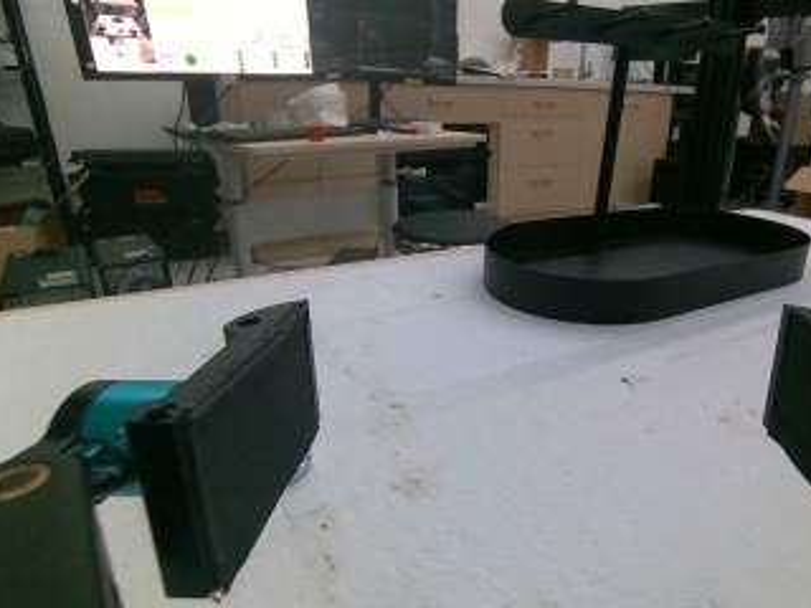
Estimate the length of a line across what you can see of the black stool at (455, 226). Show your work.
Actual size: about 28.5 cm
Edge pixels: (393, 236), (501, 220)
Apparent size = sqrt((501 - 393)^2 + (236 - 220)^2) = 109 px
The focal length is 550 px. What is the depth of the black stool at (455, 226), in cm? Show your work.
Distance from the camera = focal length * actual size / apparent size = 550 * 28.5 / 109 = 143.8 cm
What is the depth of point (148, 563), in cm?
16.1
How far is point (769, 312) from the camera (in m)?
0.369
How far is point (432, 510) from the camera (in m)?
0.186
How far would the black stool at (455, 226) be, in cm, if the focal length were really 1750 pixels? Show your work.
Distance from the camera = focal length * actual size / apparent size = 1750 * 28.5 / 109 = 457.6 cm
